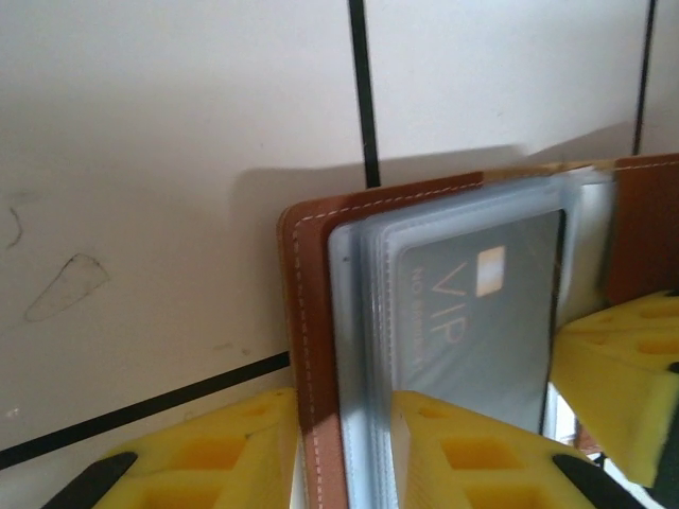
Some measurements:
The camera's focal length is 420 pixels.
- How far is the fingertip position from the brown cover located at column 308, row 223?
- 43mm
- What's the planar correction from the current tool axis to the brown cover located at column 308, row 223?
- 7mm to the left, 40mm up
